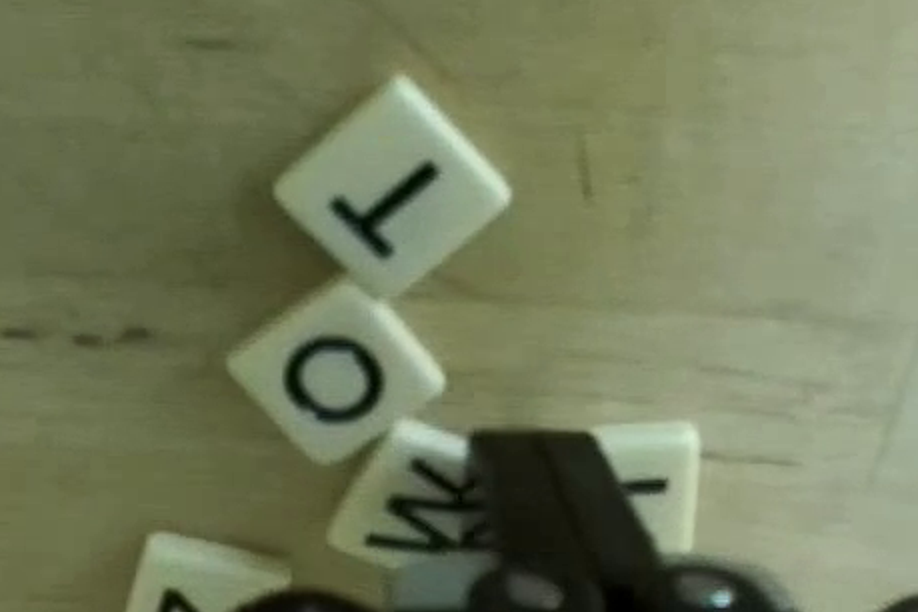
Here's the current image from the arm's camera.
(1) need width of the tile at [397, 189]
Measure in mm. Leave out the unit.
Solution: 19
